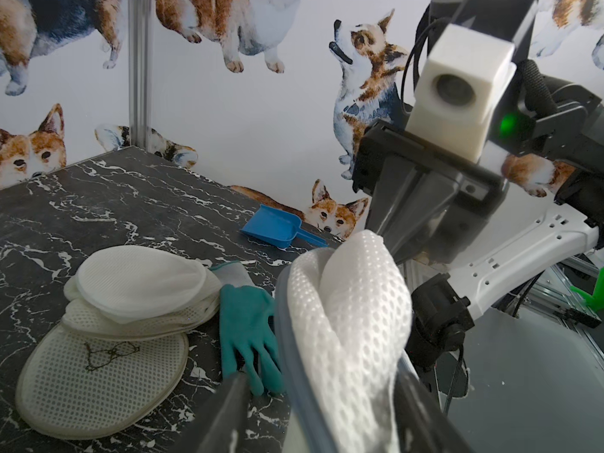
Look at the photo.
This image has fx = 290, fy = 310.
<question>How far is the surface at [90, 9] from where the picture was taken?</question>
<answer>approx. 58.7 cm</answer>
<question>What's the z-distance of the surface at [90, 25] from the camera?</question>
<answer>approx. 60.0 cm</answer>
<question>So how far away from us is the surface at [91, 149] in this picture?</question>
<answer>approx. 71.3 cm</answer>
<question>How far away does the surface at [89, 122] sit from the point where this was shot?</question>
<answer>approx. 68.1 cm</answer>
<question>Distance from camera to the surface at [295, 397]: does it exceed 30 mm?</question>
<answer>yes</answer>
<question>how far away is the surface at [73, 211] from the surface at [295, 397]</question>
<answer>approx. 61.2 cm</answer>
